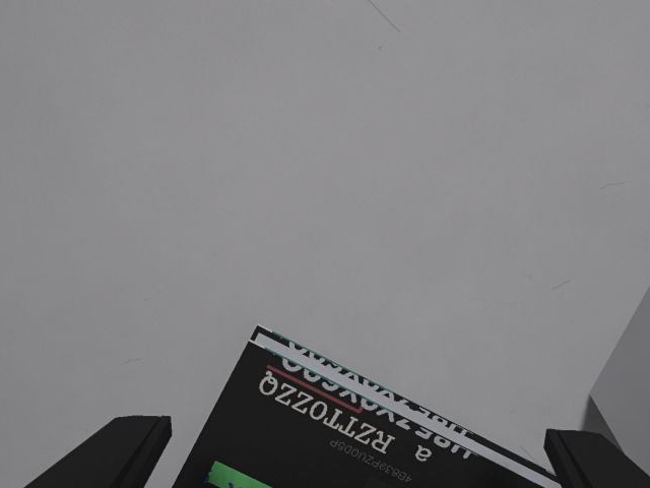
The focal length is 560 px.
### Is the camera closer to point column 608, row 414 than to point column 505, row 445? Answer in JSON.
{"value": true}

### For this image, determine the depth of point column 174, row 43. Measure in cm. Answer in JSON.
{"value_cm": 14.8}

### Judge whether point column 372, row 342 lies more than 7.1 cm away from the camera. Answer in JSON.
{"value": true}

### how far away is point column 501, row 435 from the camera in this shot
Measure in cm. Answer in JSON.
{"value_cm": 17.1}

